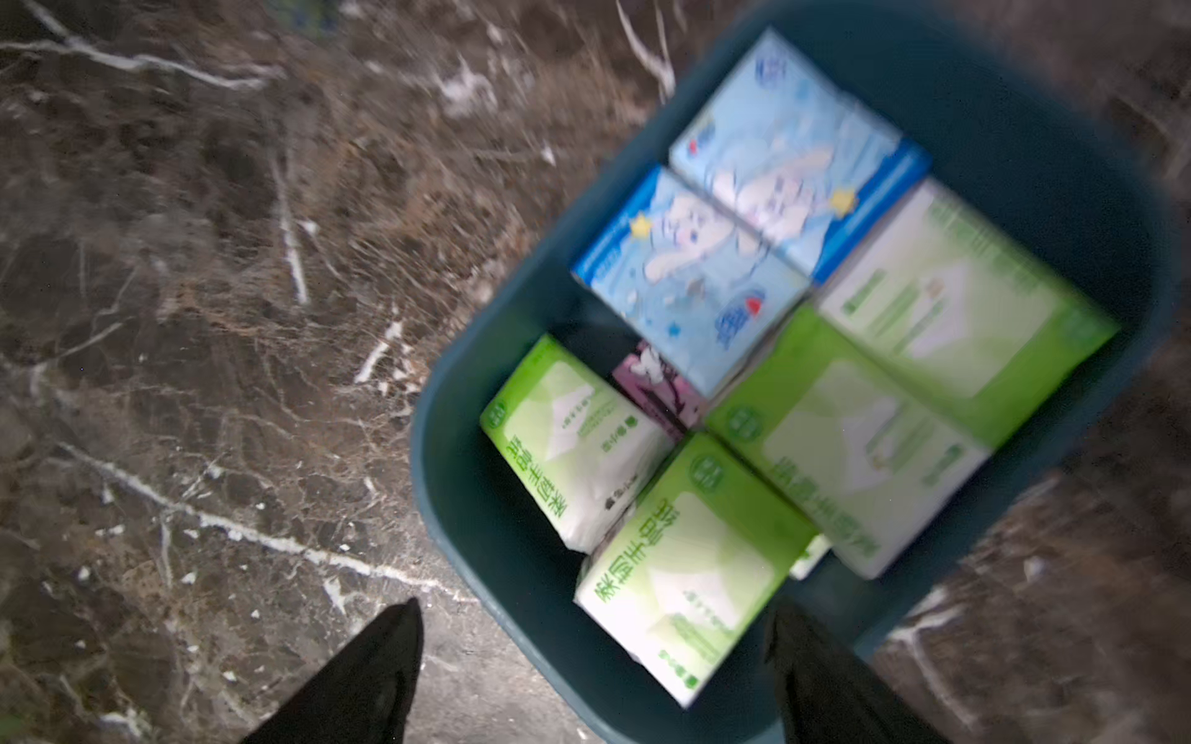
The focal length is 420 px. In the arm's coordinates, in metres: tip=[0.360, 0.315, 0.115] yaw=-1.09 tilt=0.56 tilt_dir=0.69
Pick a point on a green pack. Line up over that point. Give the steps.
Green pack: pixel (585, 451)
Going straight down, the gripper lands at: (611, 549)
Error right in the picture ~ -0.011 m
Error up in the picture ~ 0.031 m
Picture right, in the arm's axes = (cos(yaw), sin(yaw)) = (cos(-1.09), sin(-1.09)) = (0.462, -0.887)
Picture up, in the arm's axes = (-sin(yaw), cos(yaw)) = (0.887, 0.462)
Move = error right * picture right + error up * picture up = -0.011 * (0.462, -0.887) + 0.031 * (0.887, 0.462) = (0.022, 0.024) m
New position = tip + move = (0.360, 0.315) + (0.022, 0.024) = (0.382, 0.339) m
Length of the move = sqrt(0.022**2 + 0.024**2) = 0.033 m
Lined up before moving (within 0.02 m)? 0.033 >= 0.02, so no
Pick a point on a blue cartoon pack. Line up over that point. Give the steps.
Blue cartoon pack: pixel (783, 146)
Going straight down, the gripper lands at: (611, 549)
Error right in the picture ~ 0.061 m
Error up in the picture ~ 0.134 m
Picture right, in the arm's axes = (cos(yaw), sin(yaw)) = (cos(-1.09), sin(-1.09)) = (0.462, -0.887)
Picture up, in the arm's axes = (-sin(yaw), cos(yaw)) = (0.887, 0.462)
Move = error right * picture right + error up * picture up = 0.061 * (0.462, -0.887) + 0.134 * (0.887, 0.462) = (0.147, 0.008) m
New position = tip + move = (0.360, 0.315) + (0.147, 0.008) = (0.507, 0.323) m
Length of the move = sqrt(0.147**2 + 0.008**2) = 0.147 m
Lined up before moving (within 0.02 m)? 0.147 >= 0.02, so no
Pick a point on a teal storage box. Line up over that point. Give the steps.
Teal storage box: pixel (1023, 159)
Going straight down, the gripper lands at: (611, 549)
Error right in the picture ~ 0.143 m
Error up in the picture ~ 0.129 m
Picture right, in the arm's axes = (cos(yaw), sin(yaw)) = (cos(-1.09), sin(-1.09)) = (0.462, -0.887)
Picture up, in the arm's axes = (-sin(yaw), cos(yaw)) = (0.887, 0.462)
Move = error right * picture right + error up * picture up = 0.143 * (0.462, -0.887) + 0.129 * (0.887, 0.462) = (0.180, -0.067) m
New position = tip + move = (0.360, 0.315) + (0.180, -0.067) = (0.540, 0.248) m
Length of the move = sqrt(0.180**2 + (-0.067)**2) = 0.192 m
Lined up before moving (within 0.02 m)? 0.192 >= 0.02, so no
